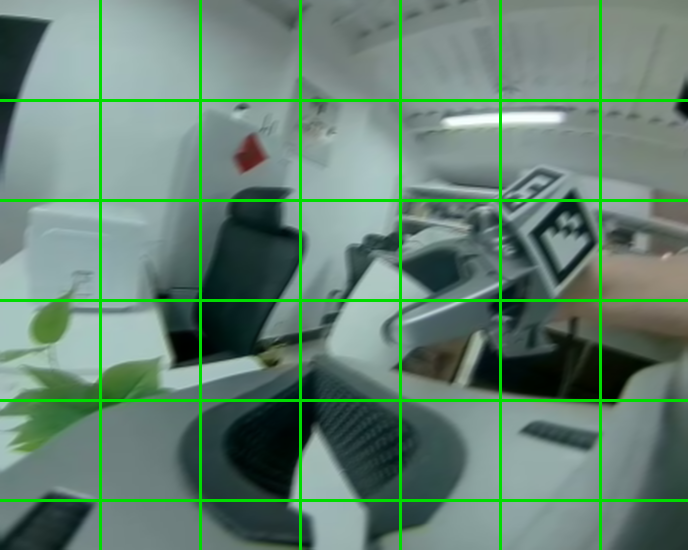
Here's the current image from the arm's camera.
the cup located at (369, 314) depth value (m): 0.19
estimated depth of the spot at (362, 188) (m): 2.41
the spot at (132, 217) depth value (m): 0.50
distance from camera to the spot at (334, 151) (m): 1.79
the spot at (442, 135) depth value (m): 3.09
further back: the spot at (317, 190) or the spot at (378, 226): spot at (378, 226)
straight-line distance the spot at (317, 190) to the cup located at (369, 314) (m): 1.75
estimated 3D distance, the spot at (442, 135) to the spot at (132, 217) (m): 3.86
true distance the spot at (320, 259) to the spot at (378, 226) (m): 1.13
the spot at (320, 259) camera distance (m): 2.04
